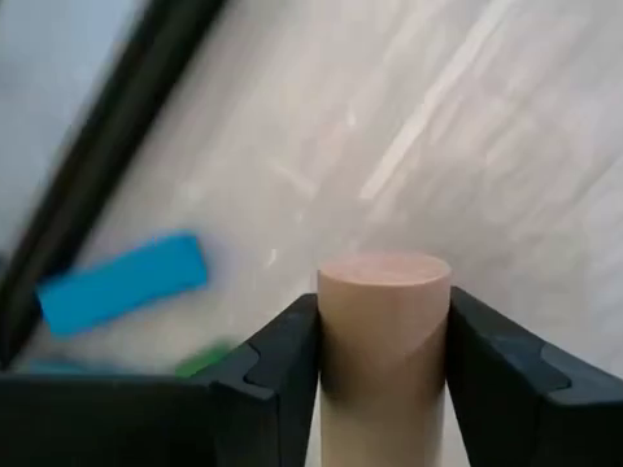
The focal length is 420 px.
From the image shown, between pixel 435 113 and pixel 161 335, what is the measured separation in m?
0.15

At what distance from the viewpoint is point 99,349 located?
20.1 centimetres

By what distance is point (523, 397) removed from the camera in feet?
0.20

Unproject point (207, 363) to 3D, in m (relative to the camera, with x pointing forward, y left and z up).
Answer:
(0.185, 0.046, -0.057)

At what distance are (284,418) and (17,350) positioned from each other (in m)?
0.20

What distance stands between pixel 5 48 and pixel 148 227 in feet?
0.38

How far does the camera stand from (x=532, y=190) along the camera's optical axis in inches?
5.73

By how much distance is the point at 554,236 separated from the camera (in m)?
0.14

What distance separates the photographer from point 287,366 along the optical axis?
64mm

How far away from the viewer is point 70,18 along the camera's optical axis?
194 millimetres

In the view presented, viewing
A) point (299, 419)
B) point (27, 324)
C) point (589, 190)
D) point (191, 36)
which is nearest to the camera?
point (299, 419)

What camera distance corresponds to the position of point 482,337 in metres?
0.07

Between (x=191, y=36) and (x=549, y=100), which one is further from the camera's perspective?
(x=191, y=36)

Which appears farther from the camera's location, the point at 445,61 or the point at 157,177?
the point at 157,177

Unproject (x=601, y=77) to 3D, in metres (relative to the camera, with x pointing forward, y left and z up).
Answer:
(0.137, -0.097, 0.053)

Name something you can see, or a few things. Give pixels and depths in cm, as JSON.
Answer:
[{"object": "blue bar", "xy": [122, 282], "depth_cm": 17.7}, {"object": "pale pink cylinder", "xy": [384, 323], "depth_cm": 8.5}]

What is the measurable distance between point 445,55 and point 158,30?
11.0 centimetres

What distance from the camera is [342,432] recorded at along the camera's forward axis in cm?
9.4
